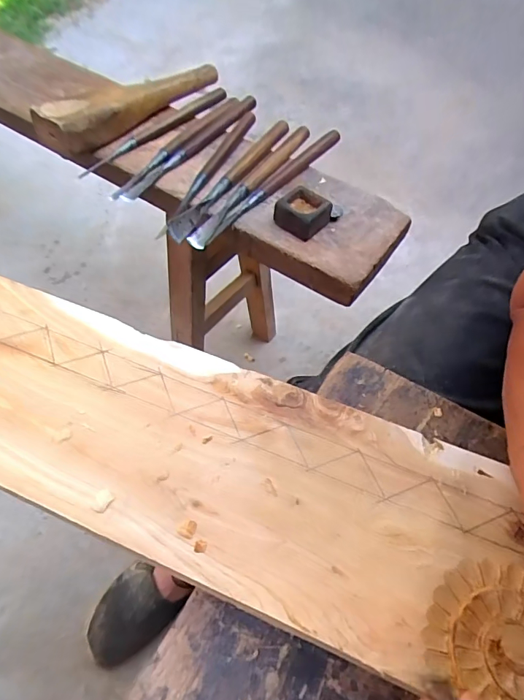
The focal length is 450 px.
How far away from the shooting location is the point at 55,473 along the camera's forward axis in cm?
23.9

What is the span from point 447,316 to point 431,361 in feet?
0.147

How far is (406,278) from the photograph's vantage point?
1.172 metres

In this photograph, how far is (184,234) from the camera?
0.476 metres

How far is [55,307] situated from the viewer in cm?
29.9

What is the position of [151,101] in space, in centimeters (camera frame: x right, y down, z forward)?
(-14.7, -33.1, 59.9)

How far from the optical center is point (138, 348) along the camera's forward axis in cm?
28.5

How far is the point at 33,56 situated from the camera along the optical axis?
0.688 m

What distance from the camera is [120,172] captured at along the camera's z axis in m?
0.551

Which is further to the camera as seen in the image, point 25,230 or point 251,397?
point 25,230

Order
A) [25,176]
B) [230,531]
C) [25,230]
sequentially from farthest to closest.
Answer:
[25,176] → [25,230] → [230,531]

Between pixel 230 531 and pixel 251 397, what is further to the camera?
pixel 251 397

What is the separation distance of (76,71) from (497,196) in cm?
103.3

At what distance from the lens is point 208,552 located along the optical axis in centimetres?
22.1

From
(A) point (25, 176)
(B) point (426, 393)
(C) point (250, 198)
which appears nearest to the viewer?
(B) point (426, 393)

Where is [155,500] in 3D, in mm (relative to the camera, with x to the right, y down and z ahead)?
(-55, 78, 233)

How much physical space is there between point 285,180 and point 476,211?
2.693 feet

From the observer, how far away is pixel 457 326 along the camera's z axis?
370 mm

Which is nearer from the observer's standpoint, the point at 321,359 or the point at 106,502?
the point at 106,502

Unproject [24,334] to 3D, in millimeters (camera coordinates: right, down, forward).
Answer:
(-152, -10, 288)

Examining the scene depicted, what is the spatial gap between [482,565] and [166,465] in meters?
0.168

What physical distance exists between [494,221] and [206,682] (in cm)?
41.9
